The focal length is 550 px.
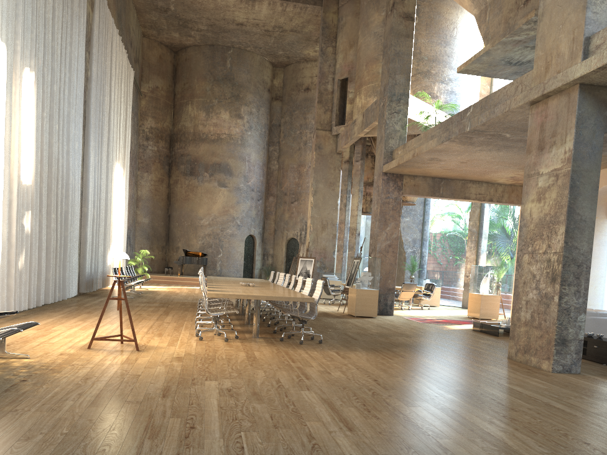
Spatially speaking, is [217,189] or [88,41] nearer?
[88,41]

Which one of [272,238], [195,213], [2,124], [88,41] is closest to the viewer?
[2,124]

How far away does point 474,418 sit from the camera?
4.62 m

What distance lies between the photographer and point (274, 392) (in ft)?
16.9

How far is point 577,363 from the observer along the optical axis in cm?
728

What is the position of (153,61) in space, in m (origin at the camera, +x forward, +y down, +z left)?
(27.92, -7.92, 7.23)

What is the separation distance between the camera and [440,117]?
17840mm

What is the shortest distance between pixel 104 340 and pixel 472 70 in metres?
10.8

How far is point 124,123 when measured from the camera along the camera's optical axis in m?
21.4

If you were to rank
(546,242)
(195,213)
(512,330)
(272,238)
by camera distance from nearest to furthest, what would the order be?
1. (546,242)
2. (512,330)
3. (195,213)
4. (272,238)

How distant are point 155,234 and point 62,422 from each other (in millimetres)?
24592

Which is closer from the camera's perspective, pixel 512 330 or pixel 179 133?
pixel 512 330

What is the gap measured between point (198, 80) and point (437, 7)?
527 inches

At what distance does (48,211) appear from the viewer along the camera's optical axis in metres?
11.6

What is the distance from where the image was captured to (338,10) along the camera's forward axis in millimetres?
22407

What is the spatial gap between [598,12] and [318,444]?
689 centimetres

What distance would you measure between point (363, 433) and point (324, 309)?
1151 centimetres

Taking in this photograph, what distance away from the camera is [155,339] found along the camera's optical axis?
8.12 meters

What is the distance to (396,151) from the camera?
14773mm

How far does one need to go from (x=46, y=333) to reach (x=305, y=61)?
23.8m

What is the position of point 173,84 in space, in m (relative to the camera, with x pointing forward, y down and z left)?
(29.27, -7.19, 6.61)

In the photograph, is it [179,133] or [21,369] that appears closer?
[21,369]

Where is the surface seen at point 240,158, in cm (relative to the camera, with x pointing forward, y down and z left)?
(2802, -337, 311)
